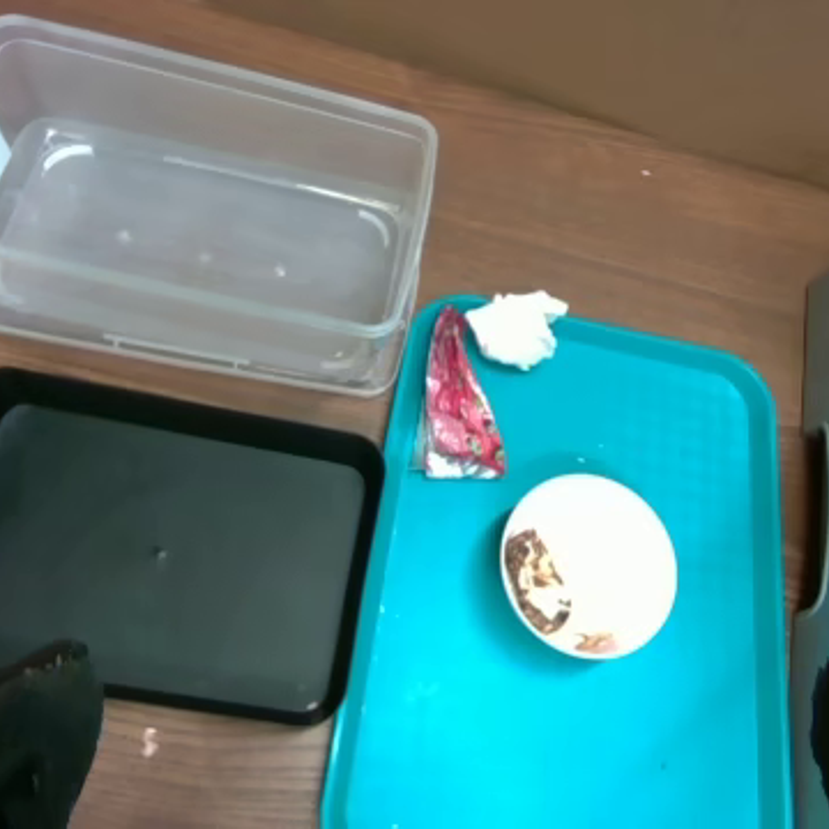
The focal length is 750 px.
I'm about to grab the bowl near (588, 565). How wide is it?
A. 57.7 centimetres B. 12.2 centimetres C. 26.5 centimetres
B
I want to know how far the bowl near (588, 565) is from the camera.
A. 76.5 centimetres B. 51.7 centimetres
B
